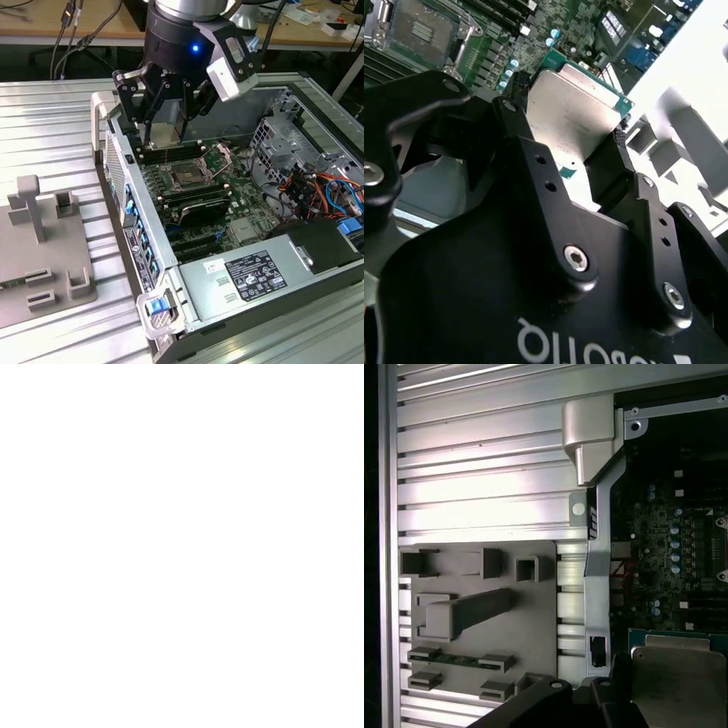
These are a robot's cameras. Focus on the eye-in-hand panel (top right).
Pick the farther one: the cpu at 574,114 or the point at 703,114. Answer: The point at 703,114
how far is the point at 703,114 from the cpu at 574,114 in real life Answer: 27.6 cm
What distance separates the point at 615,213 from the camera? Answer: 12.1 cm
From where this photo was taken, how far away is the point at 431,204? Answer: 45.5 cm
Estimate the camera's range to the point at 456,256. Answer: 6.4 cm
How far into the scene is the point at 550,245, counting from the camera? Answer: 6.7 cm
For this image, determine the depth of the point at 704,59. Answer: 32.0 cm
